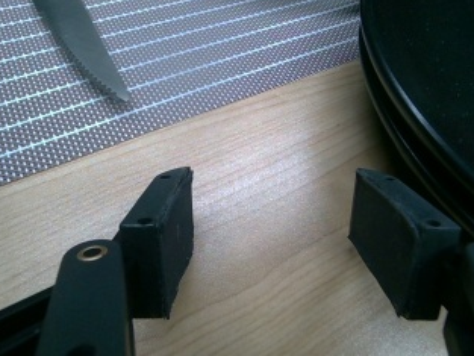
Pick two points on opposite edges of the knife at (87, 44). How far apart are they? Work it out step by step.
Actual size ~ 1.7 cm
Endpoints: (66, 55), (99, 38)
Size in pixels = sqrt((99 - 66)**2 + (55 - 38)**2) = 37 px
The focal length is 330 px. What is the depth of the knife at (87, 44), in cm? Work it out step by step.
Distance = focal length * actual size / size in pixels = 330 * 1.7 / 37 = 15.2 cm
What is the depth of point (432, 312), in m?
0.07
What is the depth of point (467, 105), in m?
0.12
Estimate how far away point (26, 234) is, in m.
0.10
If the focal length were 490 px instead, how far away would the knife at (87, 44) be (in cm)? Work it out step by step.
Distance = focal length * actual size / size in pixels = 490 * 1.7 / 37 = 22.5 cm
